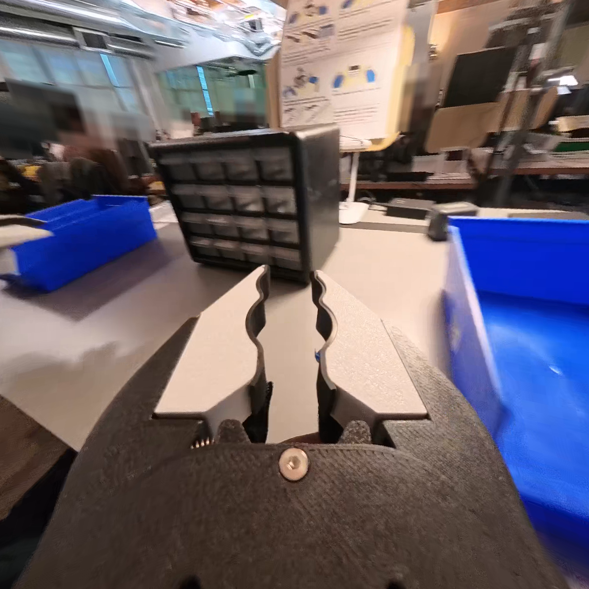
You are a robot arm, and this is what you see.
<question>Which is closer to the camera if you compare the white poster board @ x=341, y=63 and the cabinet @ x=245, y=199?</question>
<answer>The cabinet</answer>
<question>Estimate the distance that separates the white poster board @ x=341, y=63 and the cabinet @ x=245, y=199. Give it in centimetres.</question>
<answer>Approx. 45.5 centimetres</answer>
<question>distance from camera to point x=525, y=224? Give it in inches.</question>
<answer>Approx. 11.8 inches</answer>
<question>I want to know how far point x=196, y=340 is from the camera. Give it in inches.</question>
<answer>Approx. 3.3 inches</answer>
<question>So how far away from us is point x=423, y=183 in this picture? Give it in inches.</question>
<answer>Approx. 60.6 inches</answer>
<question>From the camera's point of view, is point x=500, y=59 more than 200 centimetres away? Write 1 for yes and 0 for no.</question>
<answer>0</answer>
